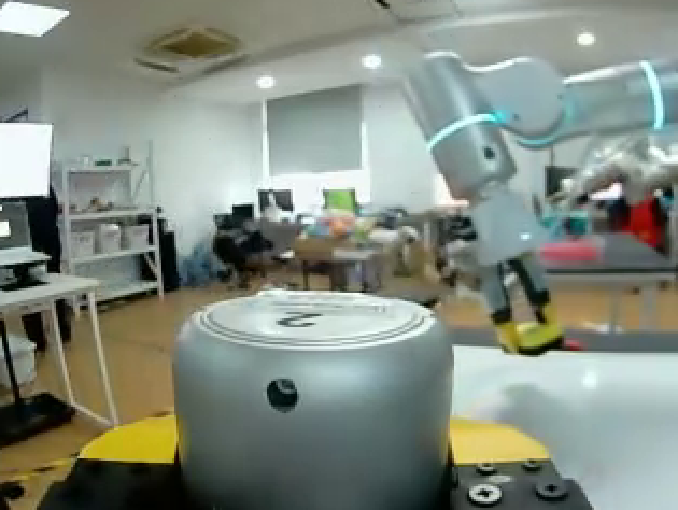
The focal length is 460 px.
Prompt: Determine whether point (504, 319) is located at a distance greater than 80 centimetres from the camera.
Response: no

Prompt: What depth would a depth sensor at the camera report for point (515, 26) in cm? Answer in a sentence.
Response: It's roughly 358 centimetres from the lens.

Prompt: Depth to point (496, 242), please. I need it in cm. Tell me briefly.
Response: 52 centimetres, roughly.

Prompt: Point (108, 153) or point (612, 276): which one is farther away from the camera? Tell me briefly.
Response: Farther: point (108, 153)

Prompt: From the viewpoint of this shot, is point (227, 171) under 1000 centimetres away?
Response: yes

